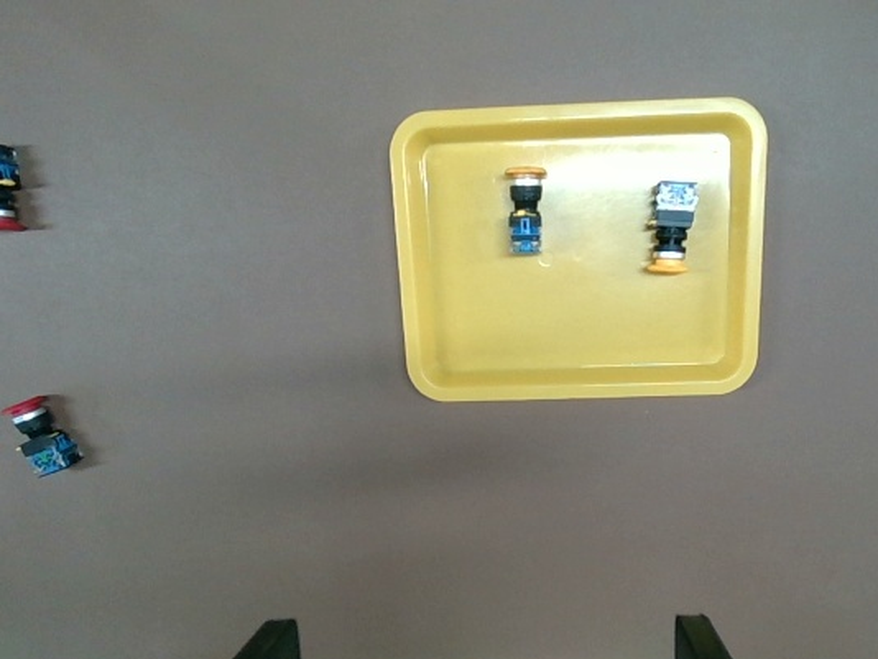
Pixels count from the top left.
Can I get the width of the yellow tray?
331 millimetres.
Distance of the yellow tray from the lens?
623 millimetres.
